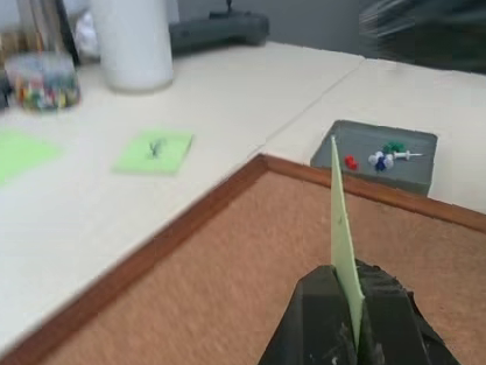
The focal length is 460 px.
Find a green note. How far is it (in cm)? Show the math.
Pixel: (156, 151)
Opposite edges: (124, 150), (185, 153)
Span in pixels = √((185 − 124)² + (153 − 150)²) = 61 px
True span ≈ 4.9 cm
Depth = focal length × true span / span in pixels = 460 × 4.9 / 61 = 37.0 cm
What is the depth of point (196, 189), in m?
0.321
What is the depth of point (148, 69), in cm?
47.4
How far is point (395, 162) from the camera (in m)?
0.360
